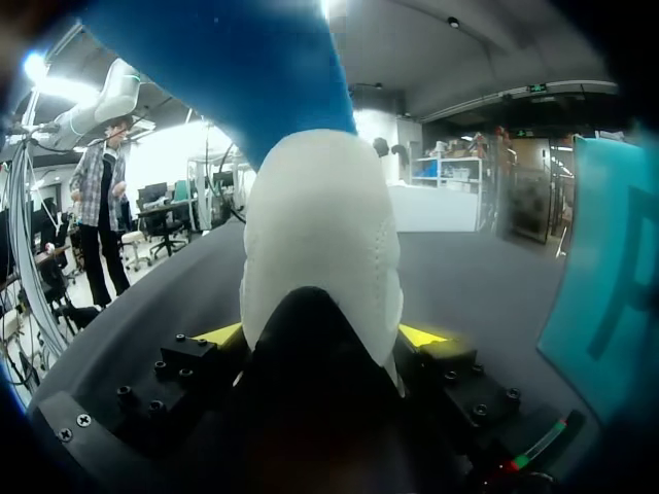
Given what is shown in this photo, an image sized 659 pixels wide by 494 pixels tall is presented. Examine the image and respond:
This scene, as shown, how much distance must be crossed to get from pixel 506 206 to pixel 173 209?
434.5 centimetres

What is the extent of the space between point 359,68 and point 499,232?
3762mm

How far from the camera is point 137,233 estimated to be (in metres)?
2.200

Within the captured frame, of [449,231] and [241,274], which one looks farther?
[449,231]

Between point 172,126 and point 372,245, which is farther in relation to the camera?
point 172,126

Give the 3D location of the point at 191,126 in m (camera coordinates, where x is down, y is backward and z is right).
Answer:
(-2.395, -3.149, -2.540)

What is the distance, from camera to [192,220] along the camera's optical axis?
6.356 ft

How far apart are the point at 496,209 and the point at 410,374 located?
12.103 ft

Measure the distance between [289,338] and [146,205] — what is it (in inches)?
98.41

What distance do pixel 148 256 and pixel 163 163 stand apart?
6.907 feet

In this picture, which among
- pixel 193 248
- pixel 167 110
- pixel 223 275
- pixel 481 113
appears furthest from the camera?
pixel 167 110

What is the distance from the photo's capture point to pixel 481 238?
402mm

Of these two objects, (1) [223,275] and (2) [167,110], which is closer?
(1) [223,275]

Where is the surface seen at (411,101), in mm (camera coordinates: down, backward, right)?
(-3321, -3740, 1995)

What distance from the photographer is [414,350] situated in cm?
7.5

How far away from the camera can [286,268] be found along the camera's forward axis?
0.077 m

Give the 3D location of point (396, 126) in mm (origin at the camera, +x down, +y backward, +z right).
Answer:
(-3046, -4514, 1840)

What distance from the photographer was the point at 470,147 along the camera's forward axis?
2.630 meters

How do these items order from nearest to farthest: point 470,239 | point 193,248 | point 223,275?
point 223,275 < point 193,248 < point 470,239

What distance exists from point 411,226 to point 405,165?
4.960 m

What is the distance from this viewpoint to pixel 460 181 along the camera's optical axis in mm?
3045

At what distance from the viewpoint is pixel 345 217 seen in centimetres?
7.6

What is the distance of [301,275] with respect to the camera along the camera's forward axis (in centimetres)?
7.6
